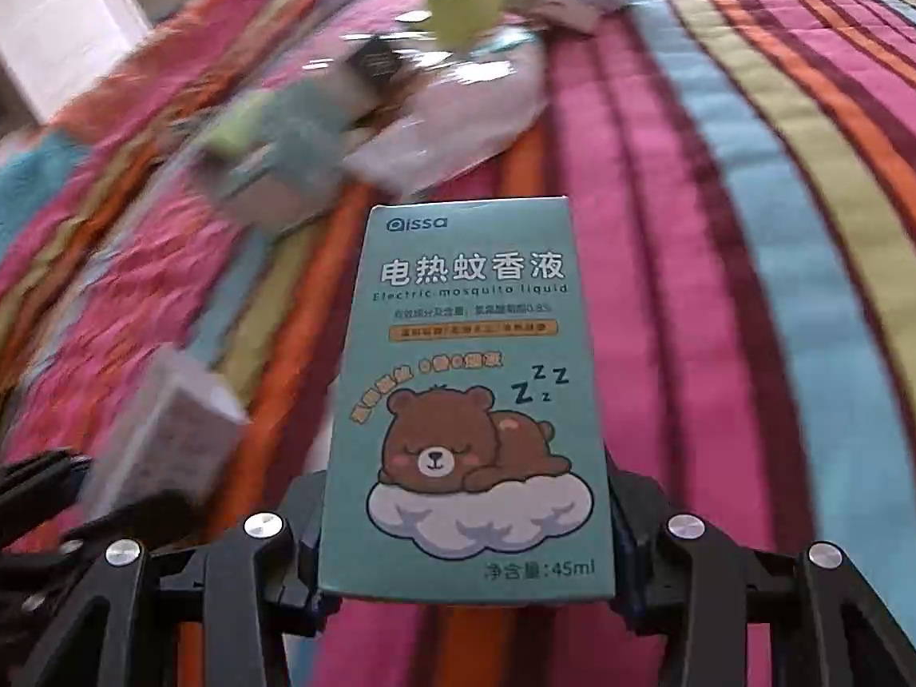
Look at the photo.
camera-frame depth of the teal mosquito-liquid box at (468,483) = 3.0 in
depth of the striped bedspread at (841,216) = 5.8 in
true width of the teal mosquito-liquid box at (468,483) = 1.8 in
